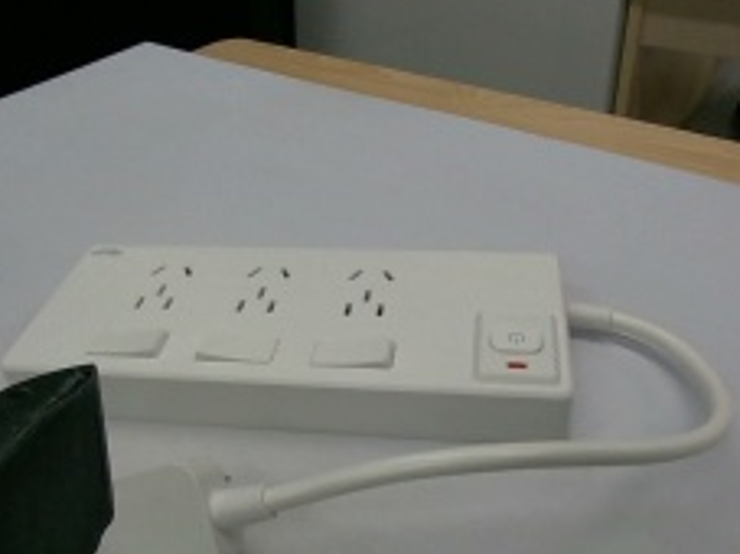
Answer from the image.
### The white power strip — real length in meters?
0.209 m

